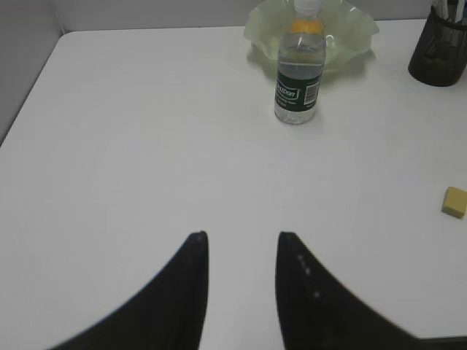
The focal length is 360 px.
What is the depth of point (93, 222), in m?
0.401
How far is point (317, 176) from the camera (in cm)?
44.1
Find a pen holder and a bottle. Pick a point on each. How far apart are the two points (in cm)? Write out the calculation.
Pen holder: at (438, 61), depth ≈ 53.8 cm
Bottle: at (302, 51), depth ≈ 42.6 cm
Gap across the image ≈ 22.4 cm
Depth gap = 53.8 - 42.6 = 11.2 cm
Total distance = sqrt(gap across the image^2 + depth gap^2) = sqrt(22.4^2 + 11.2^2) = 25.0 cm
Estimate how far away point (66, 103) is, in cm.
54.2
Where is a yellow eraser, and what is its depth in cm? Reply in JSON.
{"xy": [454, 205], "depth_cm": 39.9}
